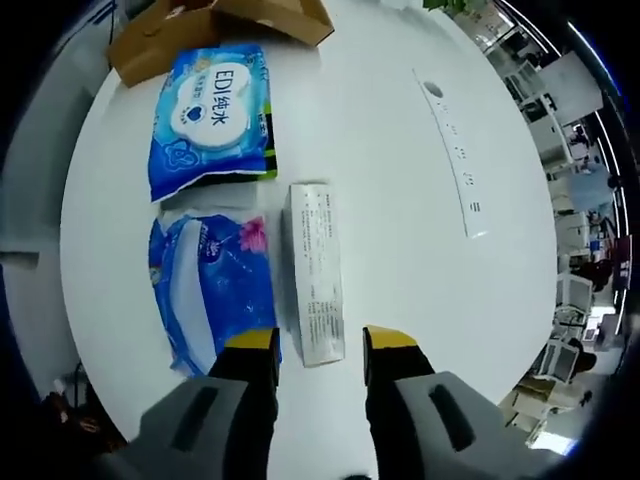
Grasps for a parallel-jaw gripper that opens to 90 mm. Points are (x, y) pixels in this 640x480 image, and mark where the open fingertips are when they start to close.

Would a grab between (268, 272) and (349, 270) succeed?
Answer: Yes

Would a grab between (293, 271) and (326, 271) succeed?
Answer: No

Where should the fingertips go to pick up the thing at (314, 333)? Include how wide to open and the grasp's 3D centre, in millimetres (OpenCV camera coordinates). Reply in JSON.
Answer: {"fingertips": [[274, 276], [343, 271]], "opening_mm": 52, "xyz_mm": [-8, 28, 153]}

